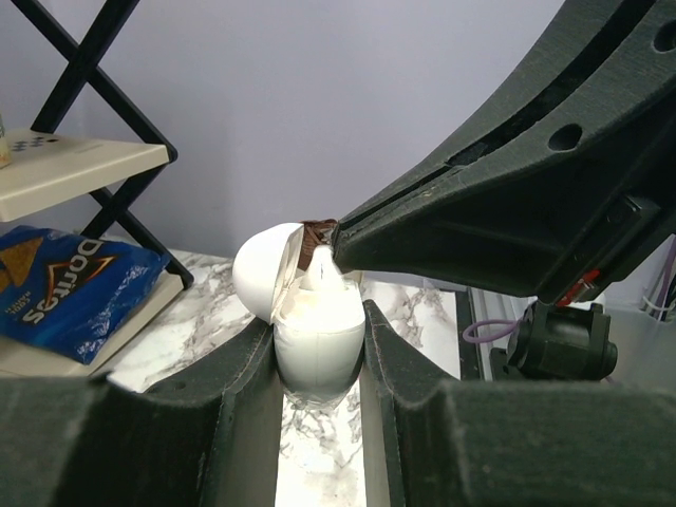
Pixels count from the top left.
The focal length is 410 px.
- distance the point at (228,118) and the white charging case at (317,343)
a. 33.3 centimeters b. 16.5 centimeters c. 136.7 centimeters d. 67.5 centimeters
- d
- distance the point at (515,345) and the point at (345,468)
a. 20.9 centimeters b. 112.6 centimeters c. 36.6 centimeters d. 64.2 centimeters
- a
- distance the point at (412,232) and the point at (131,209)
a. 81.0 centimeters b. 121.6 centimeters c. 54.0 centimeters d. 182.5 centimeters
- a
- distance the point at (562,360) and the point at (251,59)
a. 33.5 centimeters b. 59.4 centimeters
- b
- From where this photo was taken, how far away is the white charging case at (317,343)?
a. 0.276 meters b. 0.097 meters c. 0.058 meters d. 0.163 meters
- b
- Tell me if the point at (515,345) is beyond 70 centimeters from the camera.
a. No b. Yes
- a
